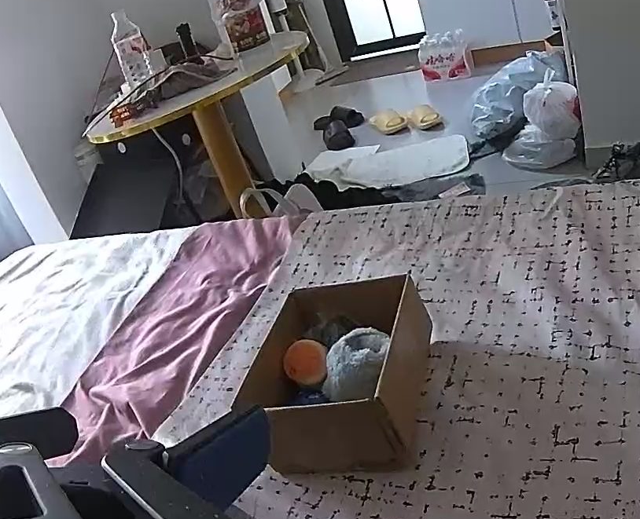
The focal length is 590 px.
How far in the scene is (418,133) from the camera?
232.7 centimetres

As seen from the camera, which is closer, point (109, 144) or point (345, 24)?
point (109, 144)

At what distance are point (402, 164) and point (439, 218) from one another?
1264 millimetres

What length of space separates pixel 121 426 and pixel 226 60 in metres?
0.85

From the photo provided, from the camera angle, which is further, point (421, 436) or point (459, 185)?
point (459, 185)

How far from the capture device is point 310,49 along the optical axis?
11.540 ft

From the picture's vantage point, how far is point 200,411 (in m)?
0.71

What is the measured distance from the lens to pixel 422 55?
273.9cm

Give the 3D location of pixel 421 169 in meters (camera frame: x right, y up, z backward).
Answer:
(0.354, 0.318, -2.035)

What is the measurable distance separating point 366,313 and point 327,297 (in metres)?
0.05

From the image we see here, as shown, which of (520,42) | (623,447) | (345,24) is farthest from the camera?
(345,24)

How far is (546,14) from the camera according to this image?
2.52 m

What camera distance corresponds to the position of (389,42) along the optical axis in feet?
11.37

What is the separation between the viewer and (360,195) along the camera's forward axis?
6.271ft

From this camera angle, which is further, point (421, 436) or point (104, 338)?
point (104, 338)

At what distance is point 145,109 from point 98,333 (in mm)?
470

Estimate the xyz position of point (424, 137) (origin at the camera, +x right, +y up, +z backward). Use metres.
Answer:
(0.409, 0.491, -2.283)

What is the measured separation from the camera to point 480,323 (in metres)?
0.67

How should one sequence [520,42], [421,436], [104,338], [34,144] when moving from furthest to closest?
[520,42] → [34,144] → [104,338] → [421,436]

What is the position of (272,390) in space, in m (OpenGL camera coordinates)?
(-0.053, -0.137, -0.611)

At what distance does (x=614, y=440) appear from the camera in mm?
457

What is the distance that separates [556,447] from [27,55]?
189.5 cm

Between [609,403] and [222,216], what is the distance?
5.225ft
